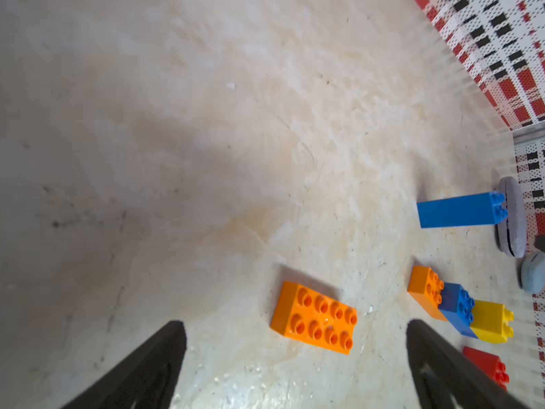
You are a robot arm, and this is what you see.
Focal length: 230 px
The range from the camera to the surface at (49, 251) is 11.5 centimetres.
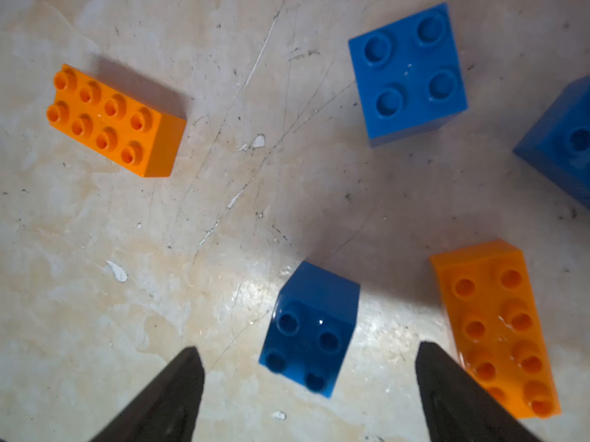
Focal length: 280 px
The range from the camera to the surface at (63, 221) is 18.8 centimetres.
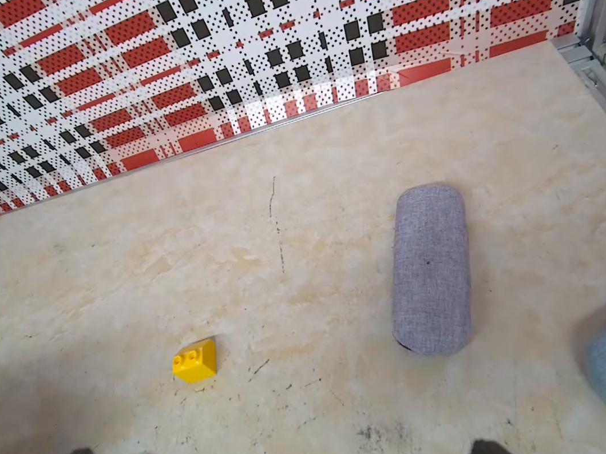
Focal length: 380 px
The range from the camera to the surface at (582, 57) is 49.2 centimetres.
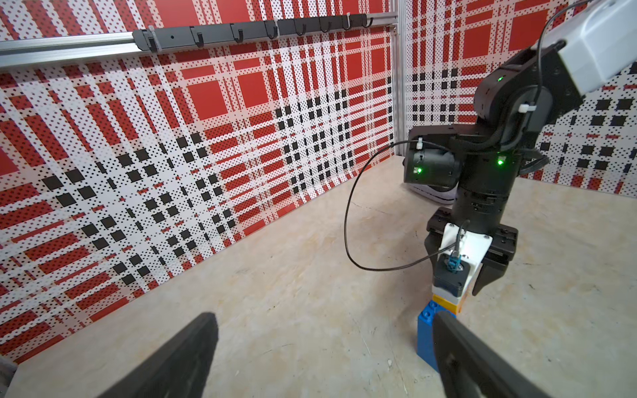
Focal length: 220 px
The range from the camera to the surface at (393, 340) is 32.9 centimetres.
